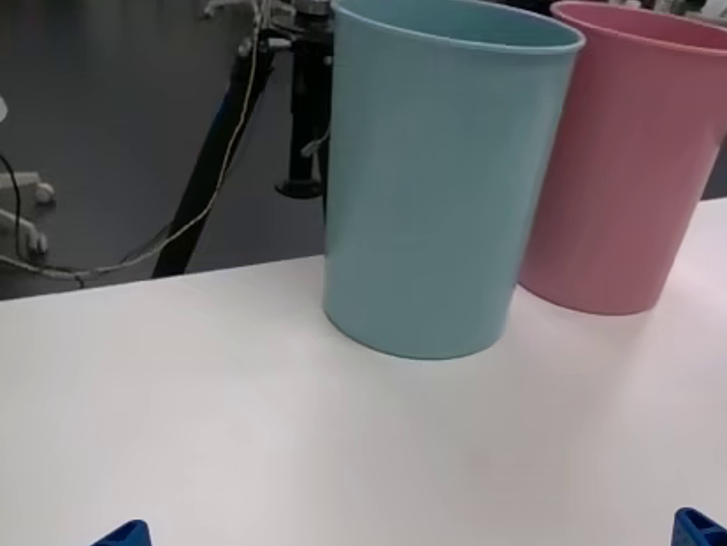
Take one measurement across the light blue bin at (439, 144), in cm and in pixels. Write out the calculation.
Physical span: about 14.1 cm
Opposite edges: (330, 171), (541, 179)
Span in the image = sqrt((541 - 330)^2 + (179 - 171)^2) = 211 px
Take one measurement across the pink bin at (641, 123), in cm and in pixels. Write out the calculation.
Physical span: about 26.2 cm
Opposite edges: (609, 313), (659, 15)
Span in the image = sqrt((659 - 609)^2 + (313 - 15)^2) = 302 px
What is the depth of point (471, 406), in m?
0.46
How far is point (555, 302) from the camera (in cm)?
59.9
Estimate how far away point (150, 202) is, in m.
2.54
